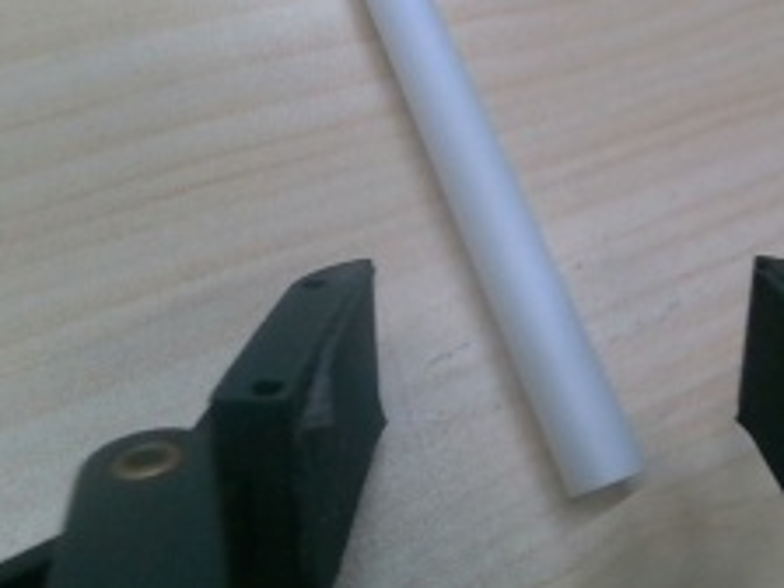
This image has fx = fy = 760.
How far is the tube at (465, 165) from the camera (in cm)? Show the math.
Physical span: about 1.1 cm
Opposite edges: (440, 177), (501, 150)
Span in pixels = sqrt((501 - 440)^2 + (177 - 150)^2) = 67 px
Distance = focal length * physical span / span in pixels = 760 * 1.1 / 67 = 12.5 cm
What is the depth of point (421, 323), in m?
0.121
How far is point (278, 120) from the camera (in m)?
0.133
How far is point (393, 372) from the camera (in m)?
0.116
